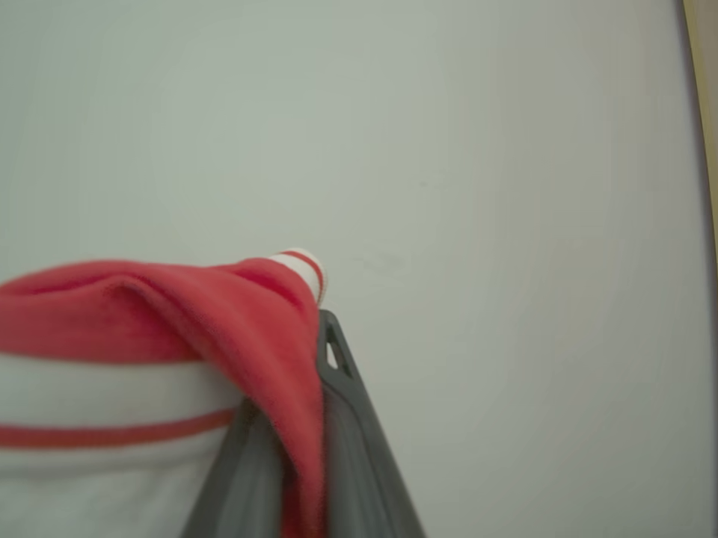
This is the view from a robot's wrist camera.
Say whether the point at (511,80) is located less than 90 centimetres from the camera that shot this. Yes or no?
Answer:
Yes.
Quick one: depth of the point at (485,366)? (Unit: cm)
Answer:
Around 47.4 centimetres.
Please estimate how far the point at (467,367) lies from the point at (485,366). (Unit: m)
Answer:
Around 0.025 metres.
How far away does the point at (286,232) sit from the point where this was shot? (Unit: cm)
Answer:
Around 36.9 centimetres.
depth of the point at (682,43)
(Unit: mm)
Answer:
Around 568 millimetres.
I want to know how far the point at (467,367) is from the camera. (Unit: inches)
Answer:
Around 18.4 inches.
